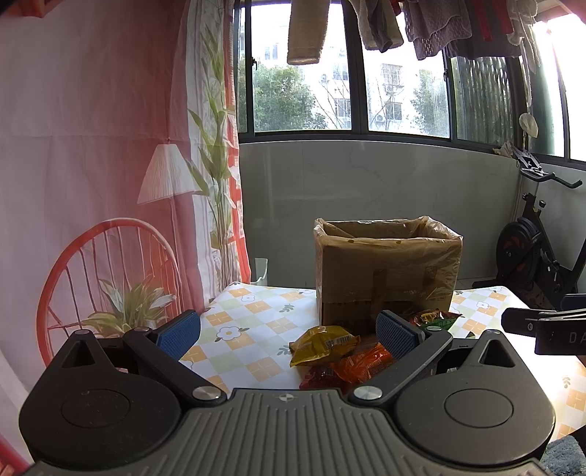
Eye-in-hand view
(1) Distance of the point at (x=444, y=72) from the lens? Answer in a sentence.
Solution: The distance between the lens and the point at (x=444, y=72) is 1.493 m.
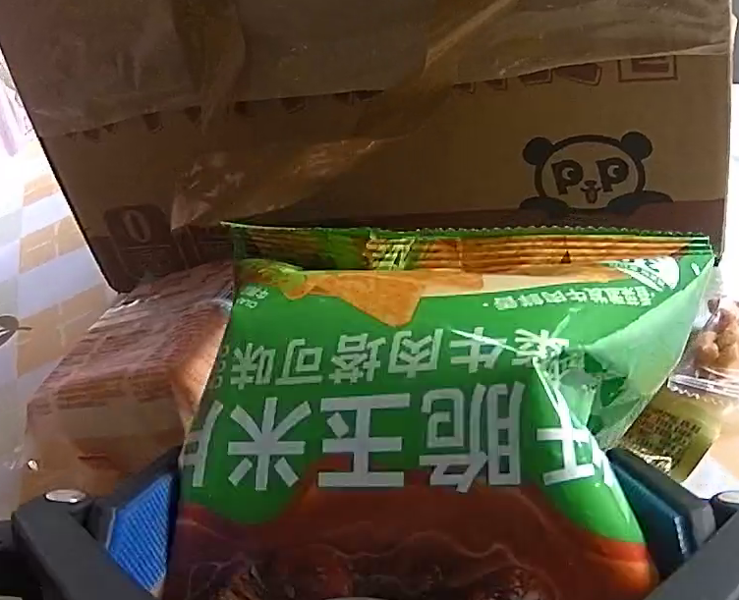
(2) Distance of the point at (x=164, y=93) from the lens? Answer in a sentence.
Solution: The distance between the lens and the point at (x=164, y=93) is 0.279 m.
